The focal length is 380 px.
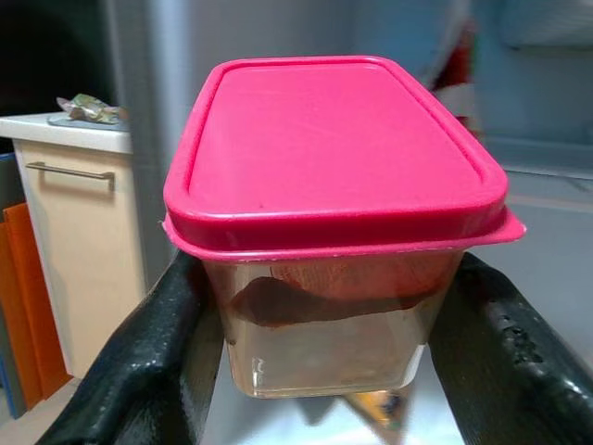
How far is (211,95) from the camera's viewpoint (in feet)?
0.33

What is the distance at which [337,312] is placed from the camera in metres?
0.08

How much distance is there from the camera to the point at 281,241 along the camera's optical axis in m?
0.06

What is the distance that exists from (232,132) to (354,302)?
0.05 metres

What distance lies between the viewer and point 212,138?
8.1 centimetres

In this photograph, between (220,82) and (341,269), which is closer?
(341,269)

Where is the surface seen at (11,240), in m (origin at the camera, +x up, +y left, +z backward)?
(-0.053, 0.632, -0.827)

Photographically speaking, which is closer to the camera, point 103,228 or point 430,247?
point 430,247

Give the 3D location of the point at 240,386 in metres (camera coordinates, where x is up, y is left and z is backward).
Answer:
(-0.045, 0.015, -0.100)

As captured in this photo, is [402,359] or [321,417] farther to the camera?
[321,417]

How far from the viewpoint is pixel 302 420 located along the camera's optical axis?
25.8 cm

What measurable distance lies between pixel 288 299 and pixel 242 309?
0.01 meters

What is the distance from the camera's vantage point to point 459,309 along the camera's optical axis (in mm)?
75

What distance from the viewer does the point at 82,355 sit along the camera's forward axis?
933 millimetres

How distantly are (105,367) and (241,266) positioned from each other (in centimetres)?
2.6

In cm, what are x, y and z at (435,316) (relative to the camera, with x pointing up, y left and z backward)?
(-2.2, -3.1, -8.3)

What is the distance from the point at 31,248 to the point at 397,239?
3.346 ft

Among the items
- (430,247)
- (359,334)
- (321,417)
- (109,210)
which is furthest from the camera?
(109,210)

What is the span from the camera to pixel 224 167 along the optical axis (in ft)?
0.23

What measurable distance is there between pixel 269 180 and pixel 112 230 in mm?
782

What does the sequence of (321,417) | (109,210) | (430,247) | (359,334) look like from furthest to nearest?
1. (109,210)
2. (321,417)
3. (359,334)
4. (430,247)

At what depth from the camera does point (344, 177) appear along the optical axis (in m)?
0.07

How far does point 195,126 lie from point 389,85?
5.6cm
